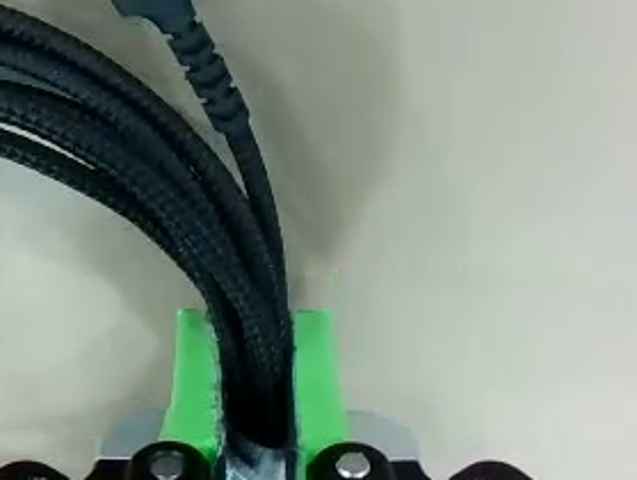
How long would a straight line from point [3, 216] to point [510, 264] be? Use cm. 10.1
i need the depth for point [17, 126]
Use cm. 12.6
Is the separation between point [3, 216] and the camera under 20cm? Yes.
